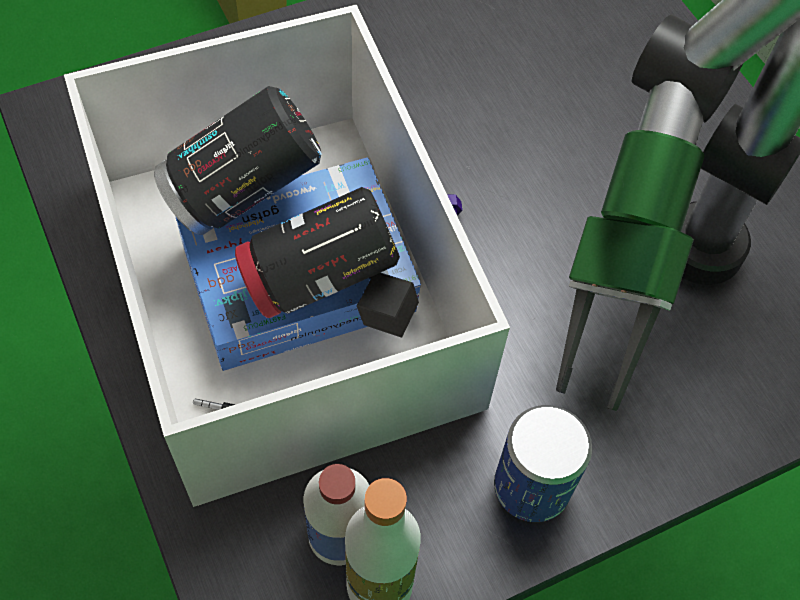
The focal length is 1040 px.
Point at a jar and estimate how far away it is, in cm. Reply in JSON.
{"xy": [237, 161], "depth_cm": 96.2}
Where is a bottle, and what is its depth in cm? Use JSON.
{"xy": [382, 545], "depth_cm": 78.8}
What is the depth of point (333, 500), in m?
0.844
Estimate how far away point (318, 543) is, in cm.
91.5
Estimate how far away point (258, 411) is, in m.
0.853
